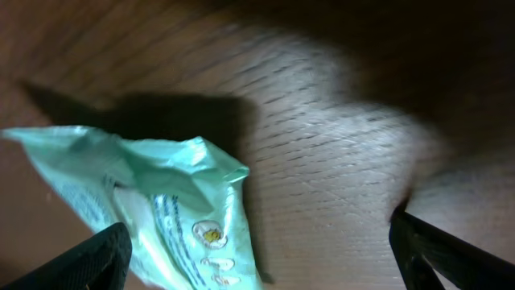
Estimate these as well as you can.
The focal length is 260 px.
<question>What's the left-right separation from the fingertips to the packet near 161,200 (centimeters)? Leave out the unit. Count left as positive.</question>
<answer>3.3</answer>
